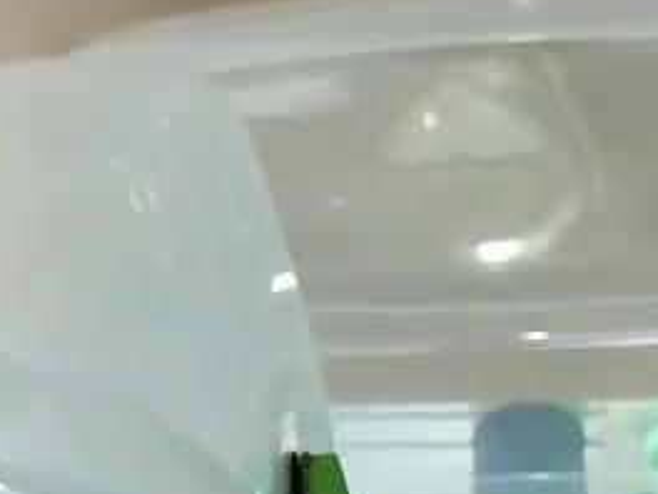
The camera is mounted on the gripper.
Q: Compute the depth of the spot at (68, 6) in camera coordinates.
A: approx. 13.1 inches
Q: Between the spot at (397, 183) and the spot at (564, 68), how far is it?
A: approx. 3.2 inches
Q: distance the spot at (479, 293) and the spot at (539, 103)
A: approx. 3.6 inches
